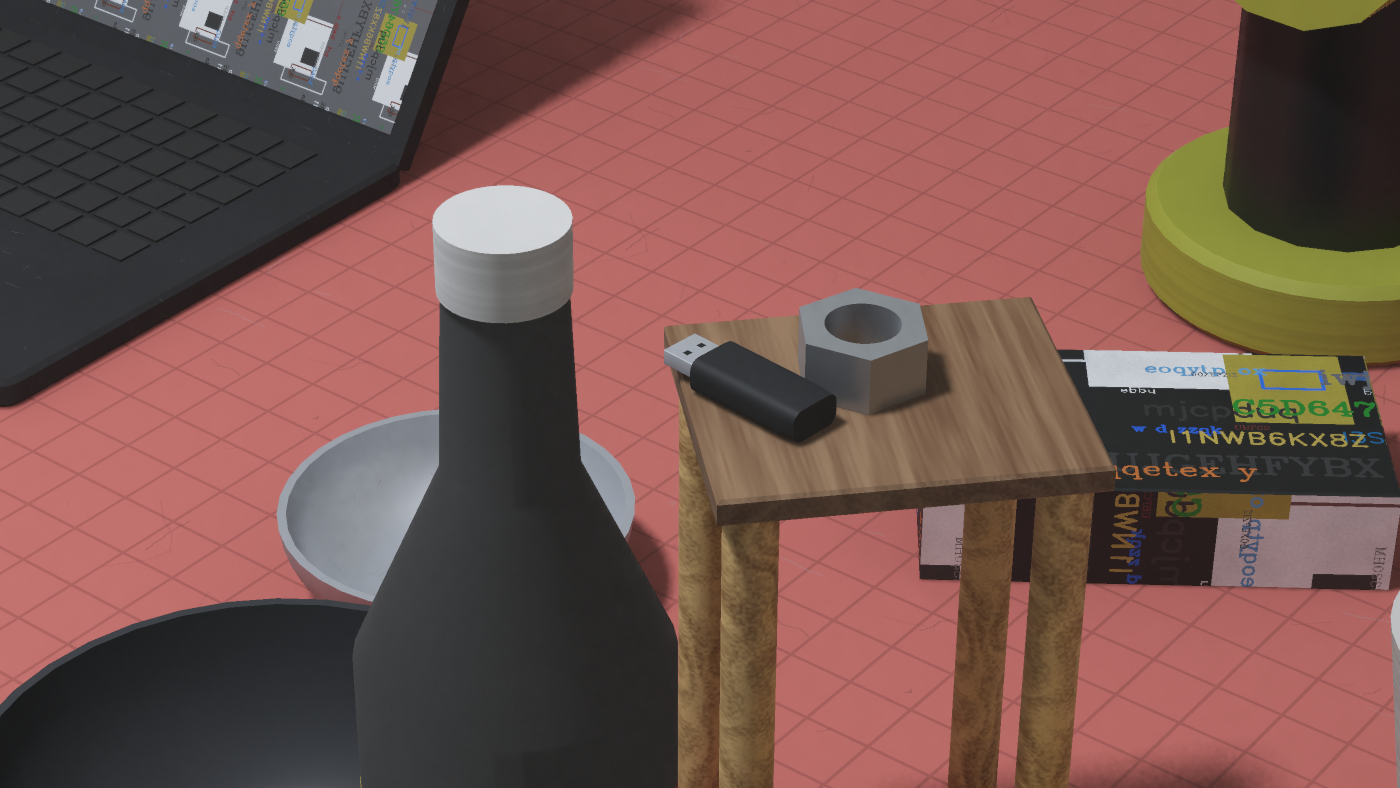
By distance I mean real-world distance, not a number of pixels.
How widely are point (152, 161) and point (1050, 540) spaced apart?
591 millimetres

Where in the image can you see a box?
(1221, 475)

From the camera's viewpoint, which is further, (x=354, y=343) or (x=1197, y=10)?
(x=1197, y=10)

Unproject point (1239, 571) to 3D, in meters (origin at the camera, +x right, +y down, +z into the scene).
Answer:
(0.182, 0.060, 1.084)

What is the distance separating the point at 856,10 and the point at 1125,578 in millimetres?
452

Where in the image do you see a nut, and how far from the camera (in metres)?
[864,349], 0.832 metres

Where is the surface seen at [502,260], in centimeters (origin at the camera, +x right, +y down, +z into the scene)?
(-4.2, -2.8, 67.6)

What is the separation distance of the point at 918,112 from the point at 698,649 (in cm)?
51.1

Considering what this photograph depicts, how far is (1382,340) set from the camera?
1.199 metres

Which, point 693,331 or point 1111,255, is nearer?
point 693,331

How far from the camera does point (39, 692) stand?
93.6 cm

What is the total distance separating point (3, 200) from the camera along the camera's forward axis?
4.212 feet

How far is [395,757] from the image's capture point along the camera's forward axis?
73.2 centimetres

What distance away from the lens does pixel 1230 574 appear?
3.561 feet

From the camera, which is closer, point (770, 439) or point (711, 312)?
point (770, 439)

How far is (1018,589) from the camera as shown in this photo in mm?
1087

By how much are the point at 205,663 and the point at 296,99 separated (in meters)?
0.427

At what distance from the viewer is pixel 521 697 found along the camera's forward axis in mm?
716

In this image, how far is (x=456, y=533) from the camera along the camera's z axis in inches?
28.07
